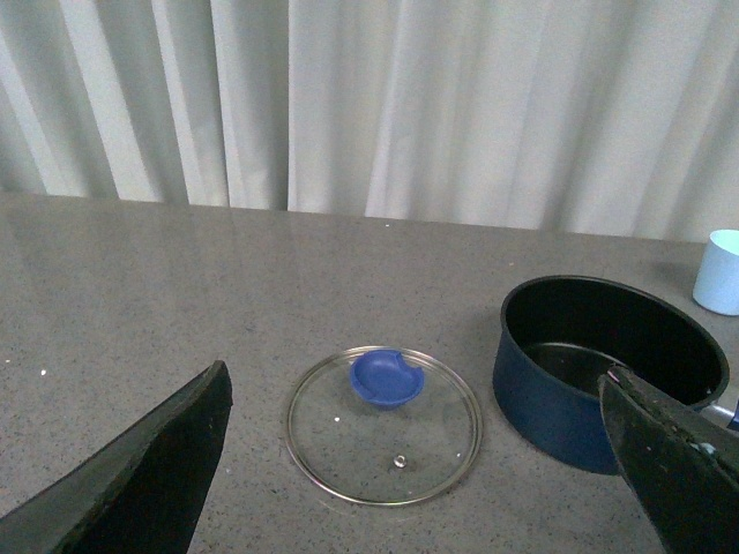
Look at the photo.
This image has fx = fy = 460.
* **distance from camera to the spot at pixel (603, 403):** 9.9 cm.
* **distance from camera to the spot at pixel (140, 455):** 7.0 cm.
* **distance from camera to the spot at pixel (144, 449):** 7.1 cm.
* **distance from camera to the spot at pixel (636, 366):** 44.3 cm.
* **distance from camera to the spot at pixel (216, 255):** 64.8 cm.
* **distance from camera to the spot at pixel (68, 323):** 51.0 cm.
